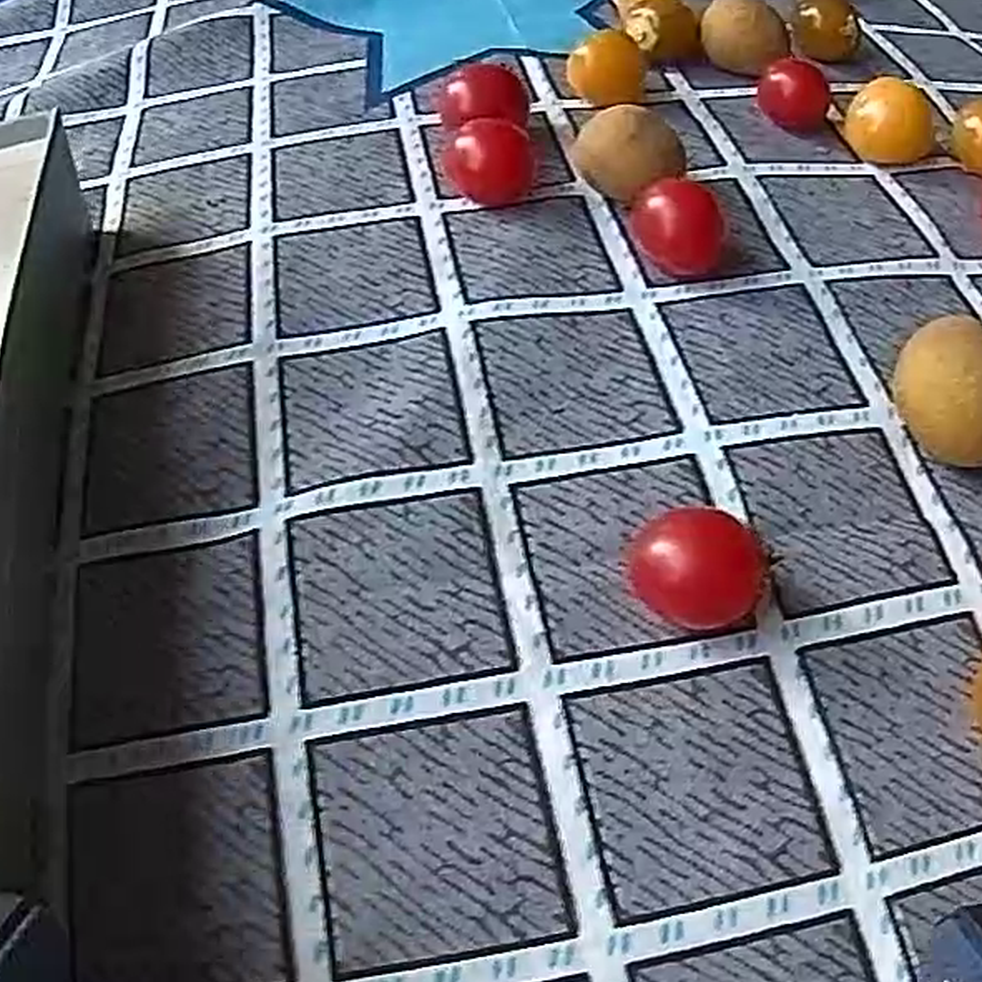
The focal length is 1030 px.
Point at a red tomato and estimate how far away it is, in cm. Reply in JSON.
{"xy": [695, 560], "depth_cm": 15.2}
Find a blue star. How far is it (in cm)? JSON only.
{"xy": [446, 5], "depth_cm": 29.5}
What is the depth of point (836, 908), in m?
0.14
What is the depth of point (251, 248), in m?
0.22
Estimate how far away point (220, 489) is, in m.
0.18
